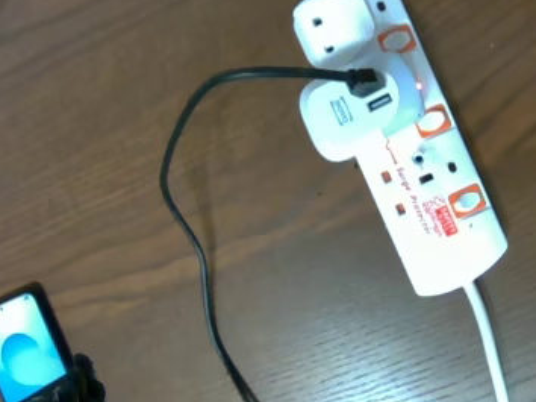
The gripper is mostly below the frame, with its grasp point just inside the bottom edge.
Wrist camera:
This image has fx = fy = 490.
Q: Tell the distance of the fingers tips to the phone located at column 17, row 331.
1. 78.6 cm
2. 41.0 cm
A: 2
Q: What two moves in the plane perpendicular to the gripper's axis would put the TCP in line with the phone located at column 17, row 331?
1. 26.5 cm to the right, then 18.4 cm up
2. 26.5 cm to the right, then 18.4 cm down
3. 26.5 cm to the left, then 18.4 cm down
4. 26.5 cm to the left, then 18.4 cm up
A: 3
